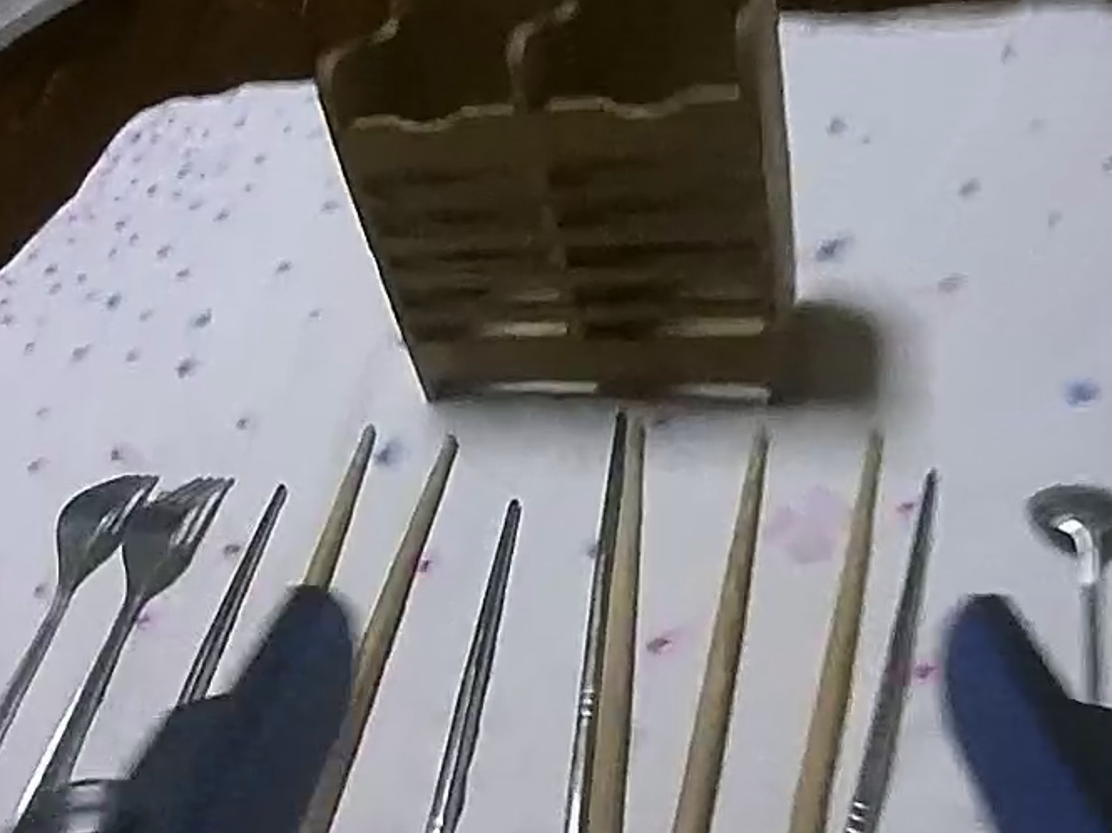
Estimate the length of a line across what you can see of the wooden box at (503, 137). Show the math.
True size ≈ 15.0 cm
Endpoints: (337, 147), (783, 121)
Apparent size = √((783 - 337)² + (147 - 121)²) = 447 px
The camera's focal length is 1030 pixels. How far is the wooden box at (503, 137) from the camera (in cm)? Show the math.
Depth = focal length · true size / apparent size = 1030 · 15.0 / 447 = 34.6 cm
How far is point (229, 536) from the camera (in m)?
0.346
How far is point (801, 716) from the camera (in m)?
0.256
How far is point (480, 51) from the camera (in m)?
0.373
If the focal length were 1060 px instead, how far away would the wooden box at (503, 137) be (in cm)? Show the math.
Depth = focal length · true size / apparent size = 1060 · 15.0 / 447 = 35.6 cm
